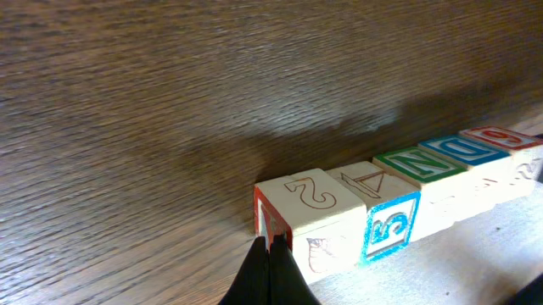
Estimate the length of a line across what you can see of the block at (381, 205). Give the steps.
Physical size ≈ 4.0 cm
Endpoints: (366, 162), (398, 250)
Size in pixels = √((398 − 366)² + (250 − 162)²) = 94 px
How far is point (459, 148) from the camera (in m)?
0.139
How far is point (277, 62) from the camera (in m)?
0.093
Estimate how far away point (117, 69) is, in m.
0.074
